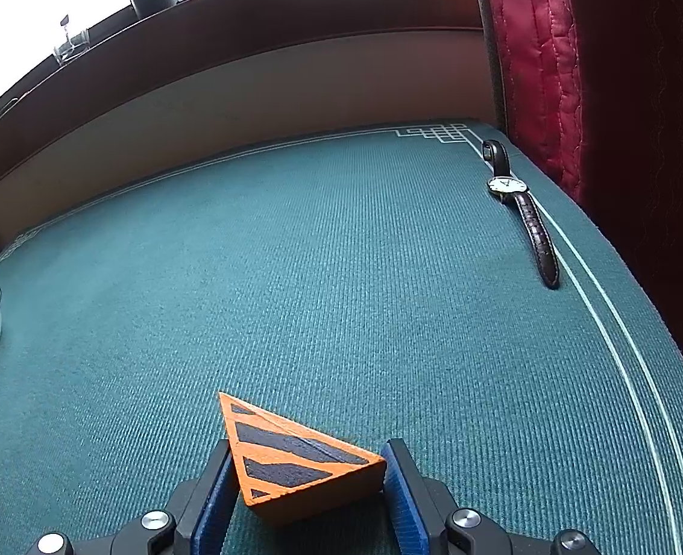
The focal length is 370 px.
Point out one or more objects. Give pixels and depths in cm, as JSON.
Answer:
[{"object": "orange wedge", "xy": [306, 464], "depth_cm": 8.8}, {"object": "desk", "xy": [372, 290], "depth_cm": 18.9}]

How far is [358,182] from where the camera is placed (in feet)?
0.968

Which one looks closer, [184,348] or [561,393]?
[561,393]

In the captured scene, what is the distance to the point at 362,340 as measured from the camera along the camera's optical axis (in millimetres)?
163

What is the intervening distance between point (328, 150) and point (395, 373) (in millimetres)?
284

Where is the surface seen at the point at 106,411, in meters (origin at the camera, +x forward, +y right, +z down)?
(0.152, -0.120, 0.063)

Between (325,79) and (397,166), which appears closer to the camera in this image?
(397,166)

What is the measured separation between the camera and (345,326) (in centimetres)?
17.1

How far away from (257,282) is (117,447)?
0.119 m

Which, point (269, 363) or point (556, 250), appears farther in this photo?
point (556, 250)

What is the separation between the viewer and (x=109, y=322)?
0.687 ft

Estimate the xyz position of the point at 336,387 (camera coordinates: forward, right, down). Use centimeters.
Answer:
(14.5, -0.2, 4.5)

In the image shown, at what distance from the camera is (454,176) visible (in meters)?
0.285

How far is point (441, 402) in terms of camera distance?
0.132 meters

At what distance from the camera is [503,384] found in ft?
0.440

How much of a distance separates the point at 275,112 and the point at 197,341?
37.5 cm

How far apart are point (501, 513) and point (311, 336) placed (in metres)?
0.112

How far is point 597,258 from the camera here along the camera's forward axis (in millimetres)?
184
